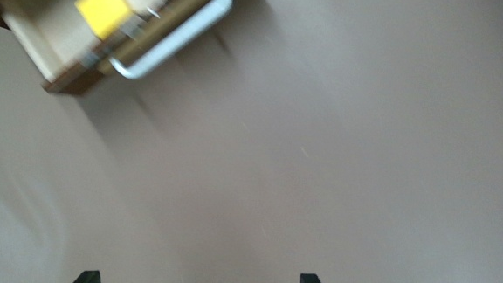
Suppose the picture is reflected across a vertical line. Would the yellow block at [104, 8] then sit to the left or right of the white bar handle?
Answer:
right
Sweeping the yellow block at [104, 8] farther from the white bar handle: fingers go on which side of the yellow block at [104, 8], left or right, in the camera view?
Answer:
right
